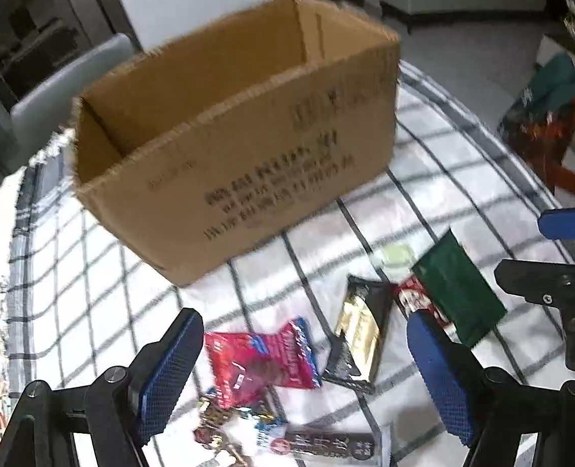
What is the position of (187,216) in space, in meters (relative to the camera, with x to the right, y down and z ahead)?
(-0.068, -0.011, 0.203)

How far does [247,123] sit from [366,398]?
0.204 meters

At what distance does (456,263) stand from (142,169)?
228 millimetres

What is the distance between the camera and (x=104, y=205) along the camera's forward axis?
0.158 meters

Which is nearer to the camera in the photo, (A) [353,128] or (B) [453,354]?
(B) [453,354]

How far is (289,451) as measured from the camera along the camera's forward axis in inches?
7.02

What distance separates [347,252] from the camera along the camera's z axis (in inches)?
10.39

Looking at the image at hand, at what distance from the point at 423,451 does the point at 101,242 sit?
388mm

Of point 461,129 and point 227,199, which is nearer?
point 227,199

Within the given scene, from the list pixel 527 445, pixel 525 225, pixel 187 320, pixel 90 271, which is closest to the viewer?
pixel 187 320

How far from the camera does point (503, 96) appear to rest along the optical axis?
133.3cm

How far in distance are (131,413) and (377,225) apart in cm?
24.6

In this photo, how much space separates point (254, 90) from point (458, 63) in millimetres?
2027

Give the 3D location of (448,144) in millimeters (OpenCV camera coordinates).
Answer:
(179, -100, 302)

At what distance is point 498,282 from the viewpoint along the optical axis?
128 mm

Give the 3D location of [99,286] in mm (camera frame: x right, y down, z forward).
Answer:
(-208, 58, 294)

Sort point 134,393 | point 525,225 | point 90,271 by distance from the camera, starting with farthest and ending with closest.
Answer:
point 90,271
point 525,225
point 134,393

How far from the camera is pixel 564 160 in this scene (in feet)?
1.228

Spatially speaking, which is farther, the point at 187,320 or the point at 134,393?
the point at 187,320

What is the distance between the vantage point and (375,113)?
21.5 centimetres

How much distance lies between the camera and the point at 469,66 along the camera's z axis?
1.507 m

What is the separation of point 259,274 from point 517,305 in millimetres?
230

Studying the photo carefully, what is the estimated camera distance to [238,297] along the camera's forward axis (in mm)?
261
